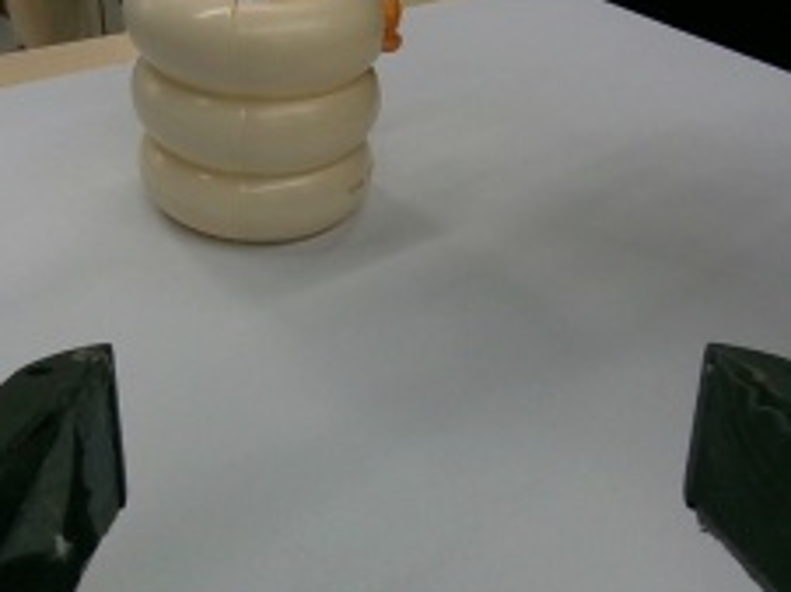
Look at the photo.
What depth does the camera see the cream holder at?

~10.9 in

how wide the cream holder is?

~3.7 in

